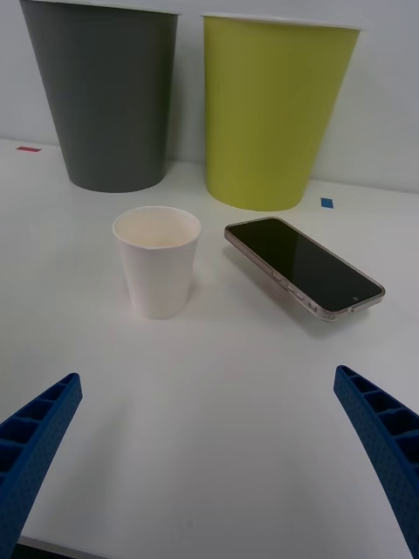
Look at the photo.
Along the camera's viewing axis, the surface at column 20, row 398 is 0.237 m out.
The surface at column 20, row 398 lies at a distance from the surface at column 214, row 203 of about 0.378 m.
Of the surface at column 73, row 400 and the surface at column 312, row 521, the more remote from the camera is the surface at column 312, row 521.
